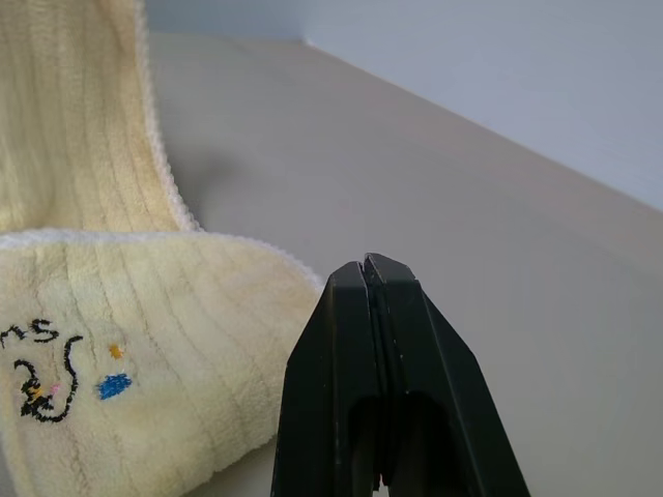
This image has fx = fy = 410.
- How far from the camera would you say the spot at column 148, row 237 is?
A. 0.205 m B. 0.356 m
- A
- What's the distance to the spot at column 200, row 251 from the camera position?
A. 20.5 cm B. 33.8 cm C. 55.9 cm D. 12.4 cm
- A
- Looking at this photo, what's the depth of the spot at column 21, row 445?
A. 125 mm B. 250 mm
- A
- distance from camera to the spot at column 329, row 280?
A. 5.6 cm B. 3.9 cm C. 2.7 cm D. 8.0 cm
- D
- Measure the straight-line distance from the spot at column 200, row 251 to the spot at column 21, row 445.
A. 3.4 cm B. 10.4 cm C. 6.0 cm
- B
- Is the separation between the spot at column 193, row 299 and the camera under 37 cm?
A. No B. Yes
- B
